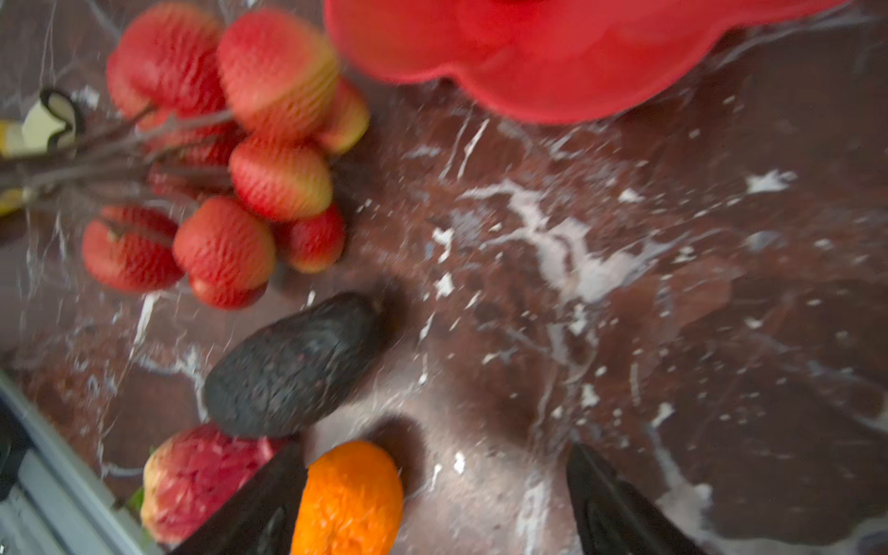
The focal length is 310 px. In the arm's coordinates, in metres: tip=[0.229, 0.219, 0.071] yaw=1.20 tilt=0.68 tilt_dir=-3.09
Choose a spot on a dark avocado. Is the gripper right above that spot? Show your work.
Dark avocado: at (293, 365)
Going straight down, the gripper lands at: (470, 406)
Offset right in the image ≈ -0.066 m
Offset up in the image ≈ 0.021 m
Image right, in the arm's axes = (cos(yaw), sin(yaw)) = (cos(1.20), sin(1.20)) = (0.362, 0.932)
Image up, in the arm's axes = (-sin(yaw), cos(yaw)) = (-0.932, 0.362)
Move = offset right × image right + offset up × image up = -0.066 × (0.362, 0.932) + 0.021 × (-0.932, 0.362) = (-0.043, -0.054) m
Goal = tip + move = (0.229, 0.219) + (-0.043, -0.054) = (0.186, 0.165) m
Distance to move = √((-0.043)² + (-0.054)²) = 0.069 m
Lined up (within 0.02 m)? 0.069 ≥ 0.02, so no
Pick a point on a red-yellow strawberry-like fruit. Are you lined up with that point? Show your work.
Red-yellow strawberry-like fruit: at (193, 476)
Going straight down, the gripper lands at: (470, 406)
Offset right in the image ≈ -0.125 m
Offset up in the image ≈ -0.028 m
Image right, in the arm's axes = (cos(yaw), sin(yaw)) = (cos(1.20), sin(1.20)) = (0.362, 0.932)
Image up, in the arm's axes = (-sin(yaw), cos(yaw)) = (-0.932, 0.362)
Move = offset right × image right + offset up × image up = -0.125 × (0.362, 0.932) + (-0.028) × (-0.932, 0.362) = (-0.019, -0.127) m
Goal = tip + move = (0.229, 0.219) + (-0.019, -0.127) = (0.210, 0.092) m
Distance to move = √((-0.019)² + (-0.127)²) = 0.128 m
Lined up (within 0.02 m)? 0.128 ≥ 0.02, so no
